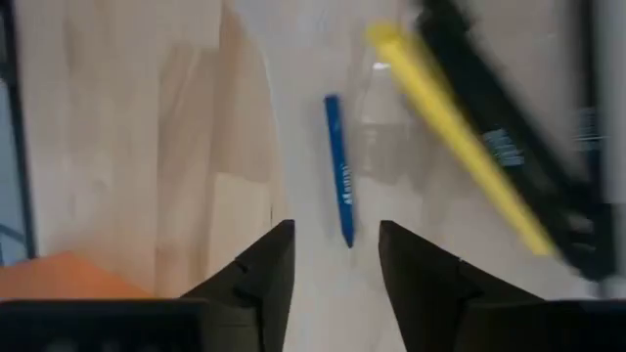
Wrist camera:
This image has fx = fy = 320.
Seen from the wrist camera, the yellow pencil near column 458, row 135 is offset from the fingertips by 6 centimeters to the right.
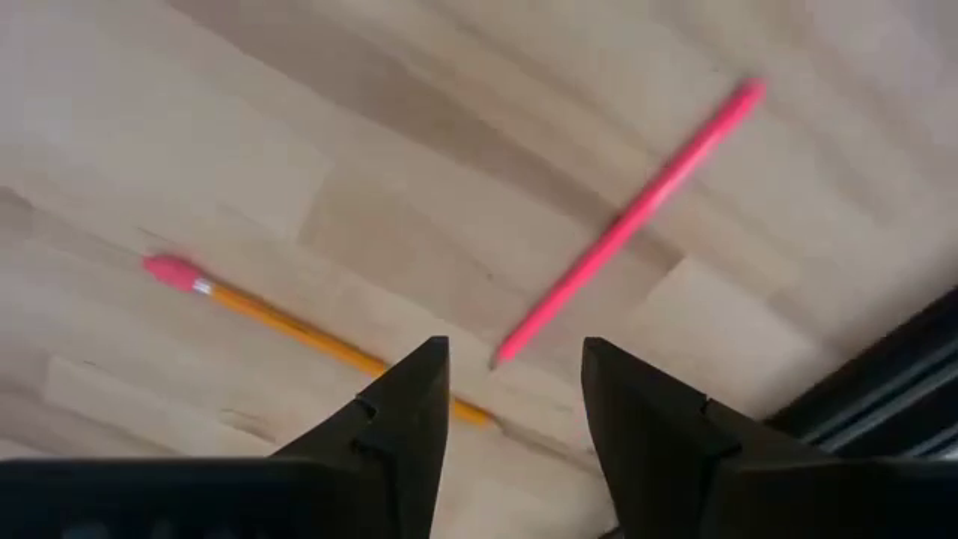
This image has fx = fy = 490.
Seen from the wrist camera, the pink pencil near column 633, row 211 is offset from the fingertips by 6 centimeters to the right.
